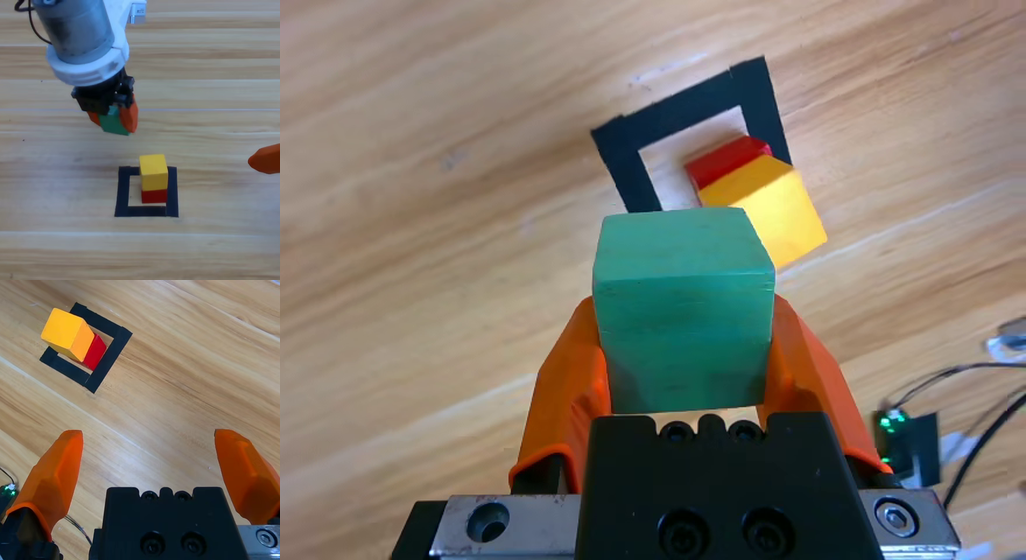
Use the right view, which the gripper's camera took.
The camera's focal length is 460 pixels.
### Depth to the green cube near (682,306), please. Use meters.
0.102

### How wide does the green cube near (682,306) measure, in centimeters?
3.9

